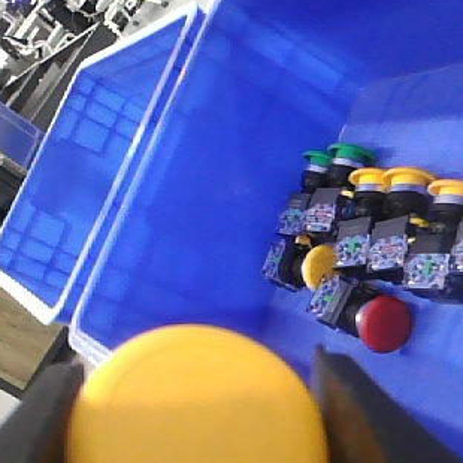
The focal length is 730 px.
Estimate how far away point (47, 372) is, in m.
0.108
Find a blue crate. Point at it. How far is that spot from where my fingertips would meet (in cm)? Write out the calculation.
Where the fingertips would meet: at (199, 413), depth ≈ 11.7 cm
Blue crate: at (51, 236), depth ≈ 103.8 cm
Forward = object depth − fingertip depth = 103.8 − 11.7 = 92.1 cm
Right of the fingertips ≈ -20.4 cm
Down from the fingertips ≈ 0.0 cm
Straight-line distance = √(forward² + right² + down²) = √(92.1² + (-20.4)² + 0.0²) = 94.3 cm
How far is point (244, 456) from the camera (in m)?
0.095
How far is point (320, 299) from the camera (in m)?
0.534
